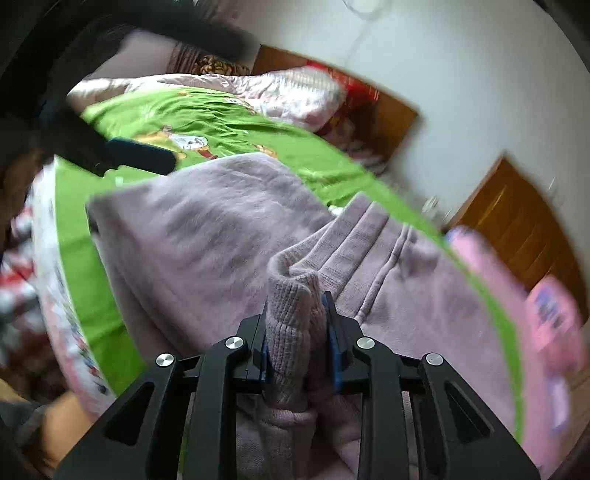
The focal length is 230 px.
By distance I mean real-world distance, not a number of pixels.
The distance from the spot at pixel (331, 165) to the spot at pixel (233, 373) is 433 mm.
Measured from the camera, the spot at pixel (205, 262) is 137 mm away.
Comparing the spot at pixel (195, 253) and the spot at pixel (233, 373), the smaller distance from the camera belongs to the spot at pixel (233, 373).
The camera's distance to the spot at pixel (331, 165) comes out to 436 mm.
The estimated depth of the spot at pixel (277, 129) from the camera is 457 mm.
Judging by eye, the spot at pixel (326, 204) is 312 mm from the camera.
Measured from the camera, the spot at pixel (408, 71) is 1042 mm away.
